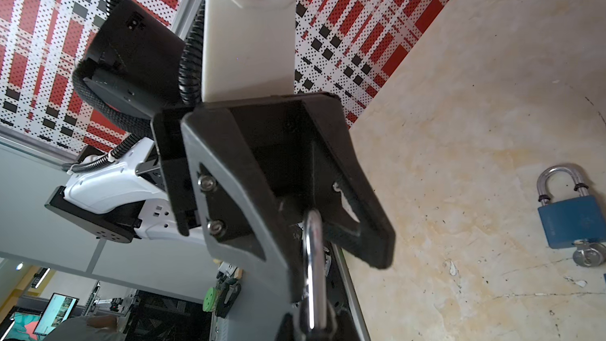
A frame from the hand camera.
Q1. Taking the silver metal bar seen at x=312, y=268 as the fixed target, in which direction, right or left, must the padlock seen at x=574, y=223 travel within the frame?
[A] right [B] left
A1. B

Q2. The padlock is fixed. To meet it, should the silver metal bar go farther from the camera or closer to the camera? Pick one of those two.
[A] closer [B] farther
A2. B

